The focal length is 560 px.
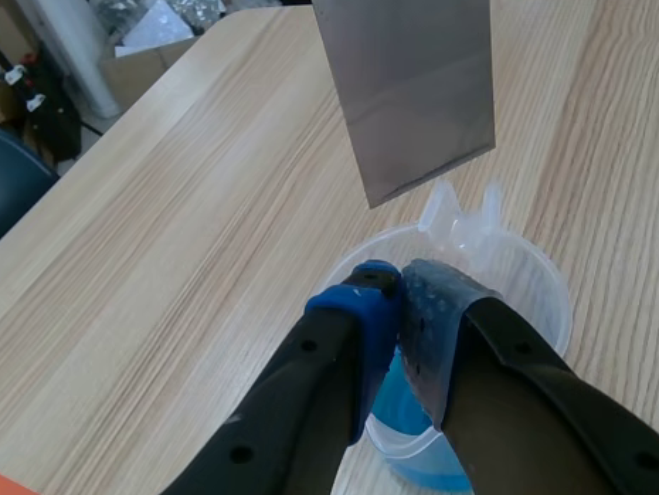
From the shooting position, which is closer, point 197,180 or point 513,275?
point 513,275

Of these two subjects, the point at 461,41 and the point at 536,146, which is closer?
the point at 461,41

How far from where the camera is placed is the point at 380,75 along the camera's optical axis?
14.1cm

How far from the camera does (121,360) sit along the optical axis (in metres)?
0.337

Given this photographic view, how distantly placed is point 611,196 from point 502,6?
0.268 meters

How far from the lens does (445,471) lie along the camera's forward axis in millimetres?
203

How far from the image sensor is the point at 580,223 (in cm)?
31.8

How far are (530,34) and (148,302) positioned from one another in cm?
37.3

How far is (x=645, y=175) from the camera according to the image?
0.331 m

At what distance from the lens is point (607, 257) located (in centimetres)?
29.7

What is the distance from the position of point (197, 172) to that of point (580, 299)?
1.003ft

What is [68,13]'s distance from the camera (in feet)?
7.190

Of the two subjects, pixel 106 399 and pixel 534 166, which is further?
pixel 534 166

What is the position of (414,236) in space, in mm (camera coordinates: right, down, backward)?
(34, -4, -225)

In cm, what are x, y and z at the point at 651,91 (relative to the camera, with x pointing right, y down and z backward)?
(22.1, -10.7, -38.2)

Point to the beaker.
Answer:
(534, 290)

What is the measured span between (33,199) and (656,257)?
502 millimetres

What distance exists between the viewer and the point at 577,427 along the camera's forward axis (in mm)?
71
